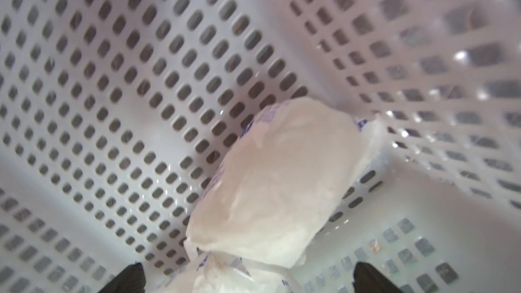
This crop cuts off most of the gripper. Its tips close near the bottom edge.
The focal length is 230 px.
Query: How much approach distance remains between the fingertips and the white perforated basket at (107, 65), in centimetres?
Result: 7.8 cm
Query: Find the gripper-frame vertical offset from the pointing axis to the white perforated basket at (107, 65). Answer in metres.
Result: 0.070 m up
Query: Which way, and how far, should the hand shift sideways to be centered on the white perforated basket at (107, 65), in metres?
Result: 0.083 m to the left
